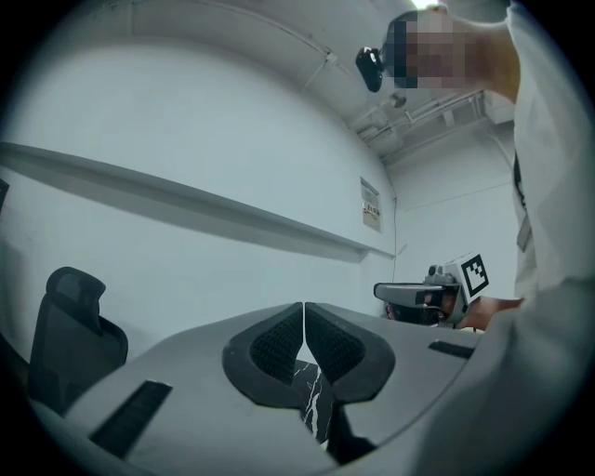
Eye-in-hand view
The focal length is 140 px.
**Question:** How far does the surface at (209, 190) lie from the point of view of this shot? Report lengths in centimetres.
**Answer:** 55 centimeters

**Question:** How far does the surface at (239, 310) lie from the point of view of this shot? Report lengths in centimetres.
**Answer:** 68 centimeters

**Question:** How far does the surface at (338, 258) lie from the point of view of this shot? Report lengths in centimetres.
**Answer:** 116 centimeters

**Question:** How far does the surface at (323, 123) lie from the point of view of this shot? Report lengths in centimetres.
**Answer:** 115 centimeters

